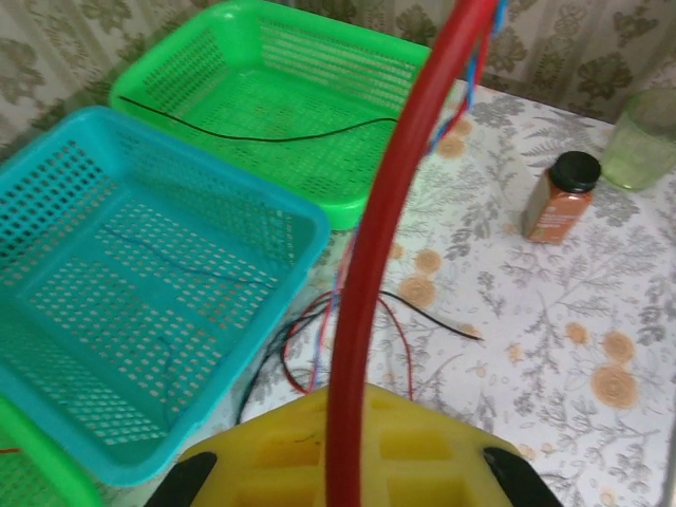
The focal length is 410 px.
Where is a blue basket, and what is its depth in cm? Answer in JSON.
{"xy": [153, 261], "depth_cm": 48.1}
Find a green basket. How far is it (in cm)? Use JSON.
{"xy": [255, 68], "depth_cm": 63.5}
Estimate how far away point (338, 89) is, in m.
0.590
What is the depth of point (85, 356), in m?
0.425
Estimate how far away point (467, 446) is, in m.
0.065
